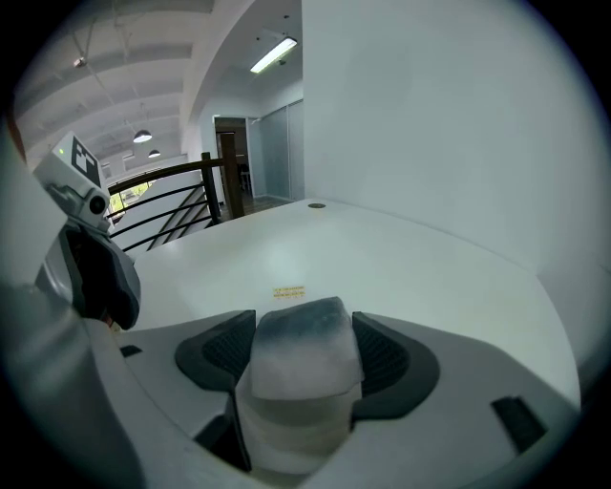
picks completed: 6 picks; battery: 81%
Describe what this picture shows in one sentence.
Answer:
A fisheye view from a gripper looks across a white table against a pale wall, with a dark railing and a high white ceiling with lights in the background.
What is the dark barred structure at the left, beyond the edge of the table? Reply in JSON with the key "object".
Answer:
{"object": "railing"}
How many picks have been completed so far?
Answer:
6 picks
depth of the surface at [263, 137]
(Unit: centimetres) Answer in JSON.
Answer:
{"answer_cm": 352}
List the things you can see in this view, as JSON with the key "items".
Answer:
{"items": ["white table", "gripper", "small yellowish item on the table", "railing", "wall", "doorway", "ceiling lights"]}
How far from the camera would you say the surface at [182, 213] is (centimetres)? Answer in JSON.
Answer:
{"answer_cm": 209}
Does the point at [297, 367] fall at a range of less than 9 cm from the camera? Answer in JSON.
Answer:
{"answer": true}
